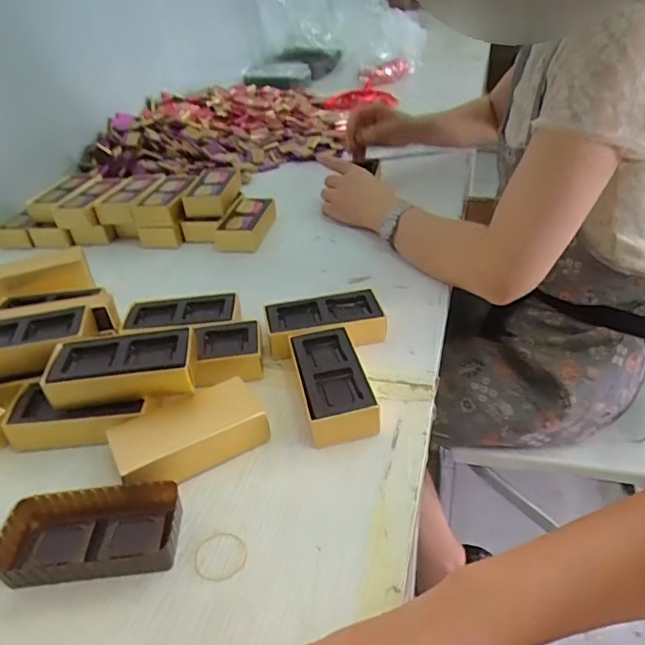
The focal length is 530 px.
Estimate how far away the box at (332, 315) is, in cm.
52.7
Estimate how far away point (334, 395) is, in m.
0.441
